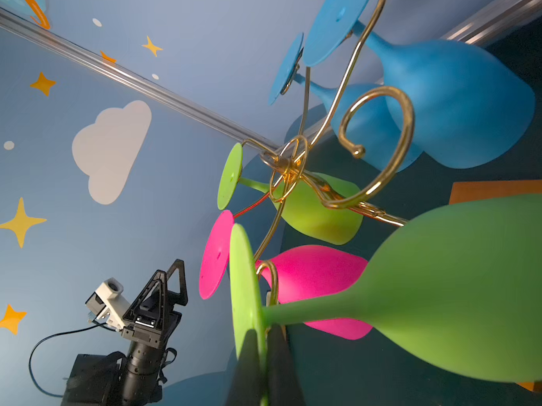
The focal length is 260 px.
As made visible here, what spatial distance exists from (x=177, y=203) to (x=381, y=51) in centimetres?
73.4

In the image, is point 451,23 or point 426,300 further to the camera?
point 451,23

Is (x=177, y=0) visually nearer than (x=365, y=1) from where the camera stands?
No

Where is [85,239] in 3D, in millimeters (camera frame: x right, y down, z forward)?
(-509, 91, 694)

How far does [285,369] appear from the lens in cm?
7.4

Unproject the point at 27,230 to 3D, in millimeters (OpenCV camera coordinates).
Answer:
(-622, 66, 635)

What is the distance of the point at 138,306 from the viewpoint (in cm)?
40.8

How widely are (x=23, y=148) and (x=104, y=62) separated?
1.024ft

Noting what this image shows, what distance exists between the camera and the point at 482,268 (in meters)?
0.118

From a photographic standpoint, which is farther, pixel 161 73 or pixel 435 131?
pixel 161 73

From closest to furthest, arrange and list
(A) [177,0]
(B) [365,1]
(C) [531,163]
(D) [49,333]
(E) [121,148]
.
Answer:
(B) [365,1] < (C) [531,163] < (A) [177,0] < (D) [49,333] < (E) [121,148]

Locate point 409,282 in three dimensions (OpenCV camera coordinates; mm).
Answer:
(63, 34, 126)

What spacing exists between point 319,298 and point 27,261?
819 millimetres

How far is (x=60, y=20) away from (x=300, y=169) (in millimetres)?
813

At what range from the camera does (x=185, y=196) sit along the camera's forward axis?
83.8cm

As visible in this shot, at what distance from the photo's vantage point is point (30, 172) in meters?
0.653

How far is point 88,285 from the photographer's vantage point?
2.242 ft

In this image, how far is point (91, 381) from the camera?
0.393 m

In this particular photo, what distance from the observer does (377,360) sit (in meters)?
0.454

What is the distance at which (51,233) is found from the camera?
2.160 feet

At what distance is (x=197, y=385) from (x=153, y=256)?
378mm

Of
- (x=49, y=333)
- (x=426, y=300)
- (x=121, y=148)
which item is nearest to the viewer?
(x=426, y=300)

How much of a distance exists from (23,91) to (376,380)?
102.9cm
